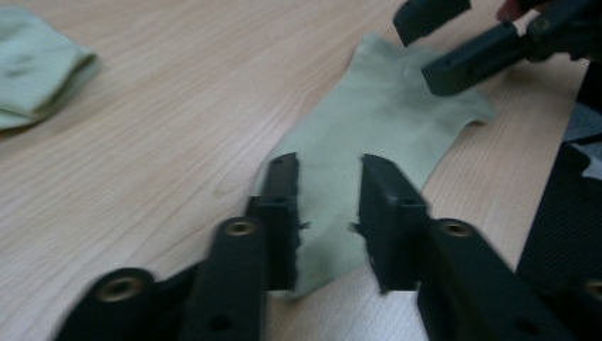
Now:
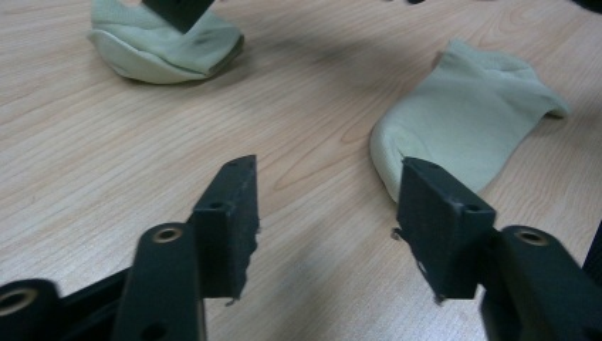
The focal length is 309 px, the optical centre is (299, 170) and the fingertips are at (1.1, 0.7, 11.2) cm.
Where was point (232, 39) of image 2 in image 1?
[65, 65]
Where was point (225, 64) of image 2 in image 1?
[66, 97]
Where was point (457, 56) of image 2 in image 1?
[371, 55]
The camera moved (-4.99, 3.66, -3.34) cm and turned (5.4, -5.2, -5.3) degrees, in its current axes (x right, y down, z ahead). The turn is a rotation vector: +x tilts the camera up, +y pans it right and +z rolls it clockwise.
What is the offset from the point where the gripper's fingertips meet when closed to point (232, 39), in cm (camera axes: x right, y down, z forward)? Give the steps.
Match in image 1: (65, 65)
Lens distortion: small
Corrected for the turn = (65, 65) rotated by (-5.4, 5.2, 5.3) degrees = (120, 84)
Disparity in x = 120 - 232 = -112 px
Pixels from centre = 120 - 299 = -179 px
Depth = (focal length · move right - pixels from centre · move ahead) / disparity = (309 · (-4.99) - (-179) · (-3.34)) / (-112) = (-1541.91 - 597.86) / (-112) = -2139.77 / (-112) = 19.1 cm
Right of the camera = (x - centre x) · depth / focal length = (232 - 299) · 19.1 / 309 = -4.1 cm
Down from the camera = (y - centre y) · depth / focal length = (39 - 170) · 19.1 / 309 = -8.1 cm
Offset = (right, down, depth) - fingertips = (-4.1, -8.1, 19.1) - (1.1, 0.7, 11.2) = (-5.2, -8.8, 7.9) cm
Between the fingers? no
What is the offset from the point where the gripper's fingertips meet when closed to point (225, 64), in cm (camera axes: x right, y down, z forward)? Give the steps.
Match in image 1: (66, 97)
Lens distortion: small
Corrected for the turn = (66, 97) rotated by (-5.4, 5.2, 5.3) degrees = (117, 112)
Disparity in x = 117 - 225 = -108 px
Pixels from centre = 117 - 299 = -182 px
Depth = (focal length · move right - pixels from centre · move ahead) / disparity = (309 · (-4.99) - (-182) · (-3.34)) / (-108) = (-1541.91 - 607.88) / (-108) = -2149.79 / (-108) = 19.9 cm
Right of the camera = (x - centre x) · depth / focal length = (225 - 299) · 19.9 / 309 = -4.8 cm
Down from the camera = (y - centre y) · depth / focal length = (64 - 170) · 19.9 / 309 = -6.8 cm
Offset = (right, down, depth) - fingertips = (-4.8, -6.8, 19.9) - (1.1, 0.7, 11.2) = (-5.9, -7.5, 8.7) cm
Between the fingers? no
